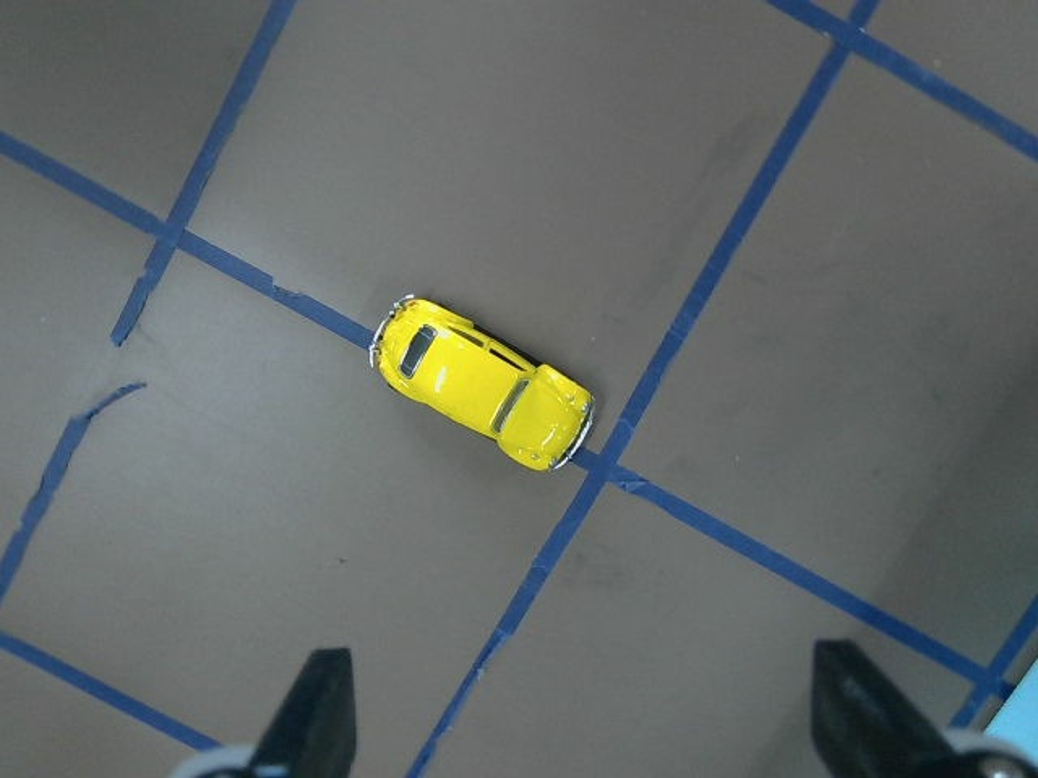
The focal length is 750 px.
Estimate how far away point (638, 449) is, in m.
0.39
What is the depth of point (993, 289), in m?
0.37
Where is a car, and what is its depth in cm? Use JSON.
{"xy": [427, 349], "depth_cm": 35.0}
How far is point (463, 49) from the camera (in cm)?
36.3
